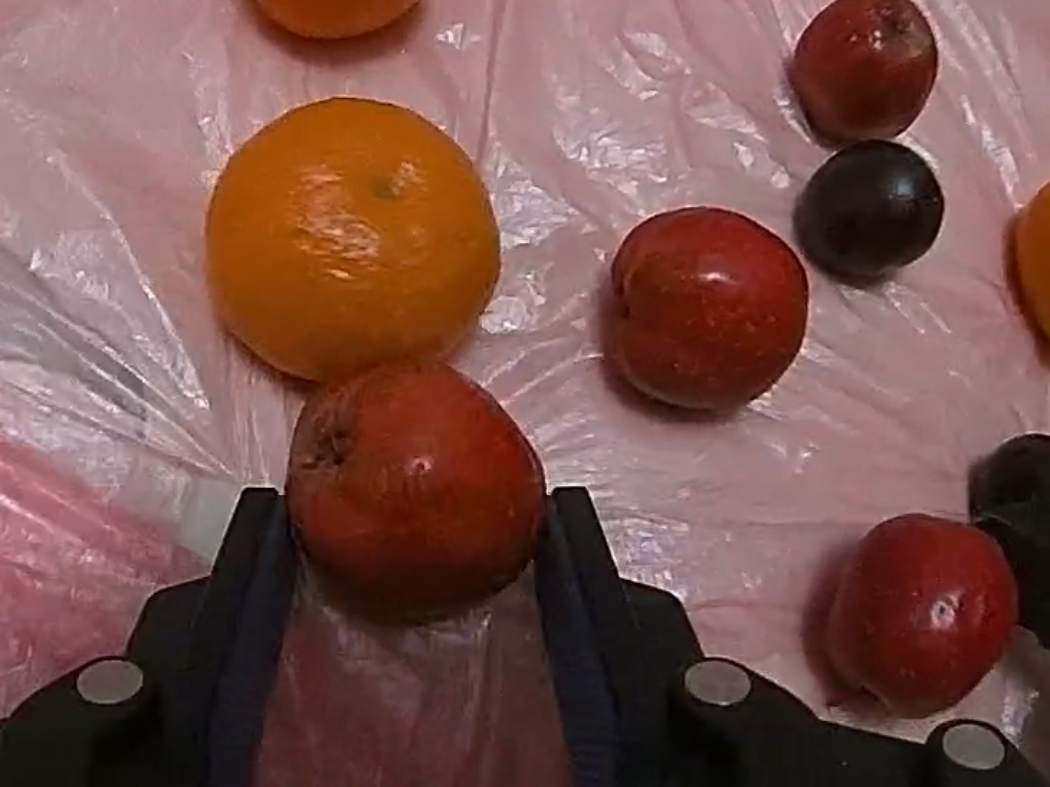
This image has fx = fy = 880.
Q1. Suppose the picture is shown in a mirror. Does the big orange at (353, 239) then appear on the right?
A1. yes

Q2. To drag the big orange at (353, 239) toward the centre of the photo, which way should it be pulled, right or left?
A2. right

